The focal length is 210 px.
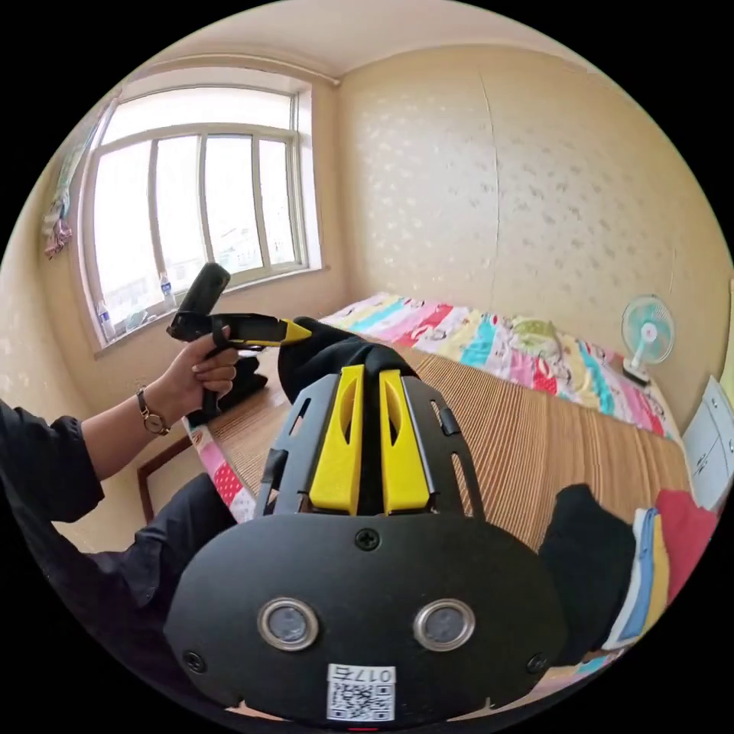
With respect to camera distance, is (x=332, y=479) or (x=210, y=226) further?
(x=210, y=226)

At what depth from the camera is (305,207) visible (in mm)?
1597

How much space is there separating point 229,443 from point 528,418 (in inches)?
38.52

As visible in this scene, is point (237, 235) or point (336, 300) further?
point (336, 300)

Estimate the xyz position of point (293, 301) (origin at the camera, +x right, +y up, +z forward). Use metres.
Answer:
(-0.641, 0.644, 1.745)

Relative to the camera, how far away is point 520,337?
1.06 m

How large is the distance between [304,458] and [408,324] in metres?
1.29

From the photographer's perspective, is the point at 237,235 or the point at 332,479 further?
the point at 237,235

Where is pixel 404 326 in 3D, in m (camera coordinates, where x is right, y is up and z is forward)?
(0.225, 0.300, 1.269)

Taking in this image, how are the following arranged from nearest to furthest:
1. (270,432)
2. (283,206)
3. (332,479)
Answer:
1. (332,479)
2. (270,432)
3. (283,206)

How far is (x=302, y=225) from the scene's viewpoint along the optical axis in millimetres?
1689

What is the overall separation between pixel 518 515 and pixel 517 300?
1.39 metres

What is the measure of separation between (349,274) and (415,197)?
1000 mm

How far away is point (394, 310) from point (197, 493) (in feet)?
5.01

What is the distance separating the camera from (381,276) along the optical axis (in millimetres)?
1857

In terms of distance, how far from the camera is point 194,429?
633 millimetres

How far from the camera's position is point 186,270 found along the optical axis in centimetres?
112.1

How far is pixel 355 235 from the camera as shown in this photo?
1.79m

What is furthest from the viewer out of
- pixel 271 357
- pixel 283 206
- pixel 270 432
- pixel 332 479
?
pixel 283 206

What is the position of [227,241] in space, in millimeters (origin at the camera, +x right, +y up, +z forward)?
(-1105, 1052, 1288)

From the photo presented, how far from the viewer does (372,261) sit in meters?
1.83

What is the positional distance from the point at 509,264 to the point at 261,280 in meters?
1.80

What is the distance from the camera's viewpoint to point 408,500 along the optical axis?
60 mm
